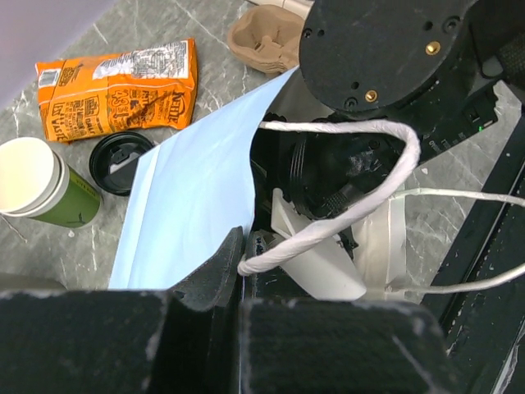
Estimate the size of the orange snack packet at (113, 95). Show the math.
True size: about 24.7 cm
Edges: (39, 107), (196, 82)
Apparent size = sqrt((196 - 39)^2 + (107 - 82)^2) = 159 px
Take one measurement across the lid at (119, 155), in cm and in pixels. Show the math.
True size: about 9.0 cm
Edges: (102, 189), (131, 132)
Apparent size = sqrt((131 - 102)^2 + (189 - 132)^2) = 64 px
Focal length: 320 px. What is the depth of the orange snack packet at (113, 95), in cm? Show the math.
Distance = focal length * true size / apparent size = 320 * 24.7 / 159 = 49.7 cm
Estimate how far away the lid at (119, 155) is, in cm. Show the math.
Distance = focal length * true size / apparent size = 320 * 9.0 / 64 = 45.0 cm
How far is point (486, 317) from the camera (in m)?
0.369
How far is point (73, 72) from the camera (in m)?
0.518
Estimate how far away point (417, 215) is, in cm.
41.8
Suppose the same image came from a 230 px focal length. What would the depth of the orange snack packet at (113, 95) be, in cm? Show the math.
Distance = focal length * true size / apparent size = 230 * 24.7 / 159 = 35.7 cm
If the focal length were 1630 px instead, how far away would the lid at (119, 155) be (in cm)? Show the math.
Distance = focal length * true size / apparent size = 1630 * 9.0 / 64 = 229.2 cm
